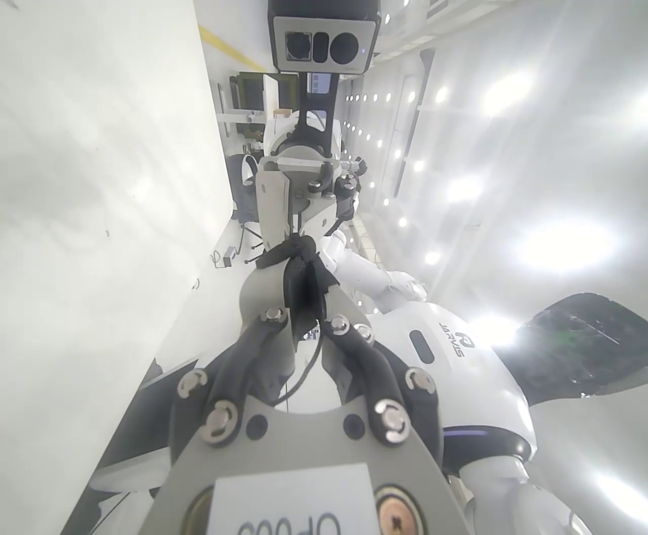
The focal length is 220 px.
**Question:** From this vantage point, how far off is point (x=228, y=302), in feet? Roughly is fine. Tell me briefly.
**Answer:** The depth is 9 feet.

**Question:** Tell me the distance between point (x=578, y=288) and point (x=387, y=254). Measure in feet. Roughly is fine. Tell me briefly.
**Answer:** Looks like 11 feet.

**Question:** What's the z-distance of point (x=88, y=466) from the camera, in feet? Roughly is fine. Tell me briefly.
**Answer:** I'd estimate 1 foot.

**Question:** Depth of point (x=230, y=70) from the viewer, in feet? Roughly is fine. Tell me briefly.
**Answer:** The depth is 9 feet.

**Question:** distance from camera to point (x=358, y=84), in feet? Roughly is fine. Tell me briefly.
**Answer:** Looks like 18 feet.

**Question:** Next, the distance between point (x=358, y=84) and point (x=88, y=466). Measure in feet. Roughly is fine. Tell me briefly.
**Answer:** 24 feet

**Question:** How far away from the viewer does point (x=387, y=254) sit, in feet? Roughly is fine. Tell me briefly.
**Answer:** Close to 19 feet.

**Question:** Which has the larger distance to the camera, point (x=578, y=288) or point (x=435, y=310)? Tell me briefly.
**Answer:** The more distant is point (x=578, y=288).

